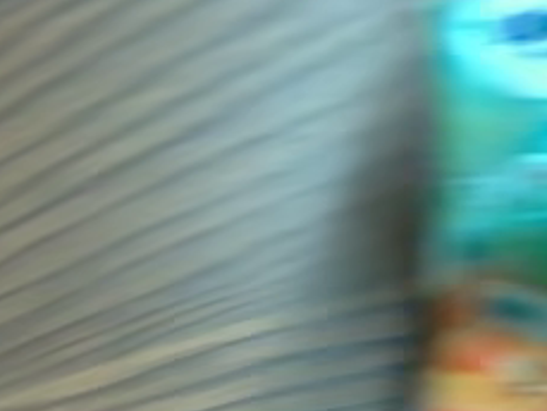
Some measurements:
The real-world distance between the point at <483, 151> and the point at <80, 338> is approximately 0.130 m.
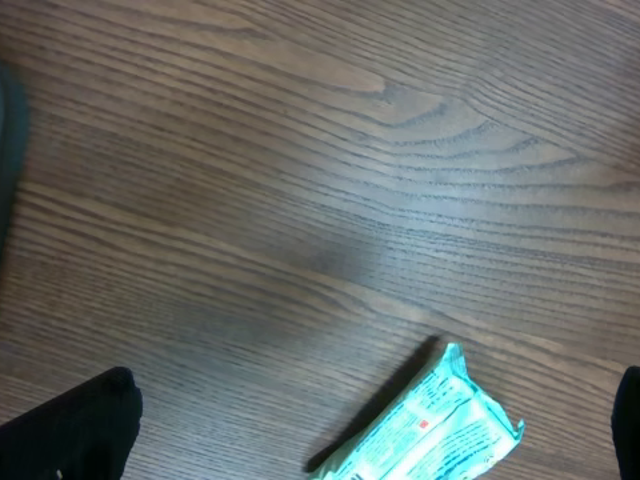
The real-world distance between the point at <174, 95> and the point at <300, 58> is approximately 0.075 m.
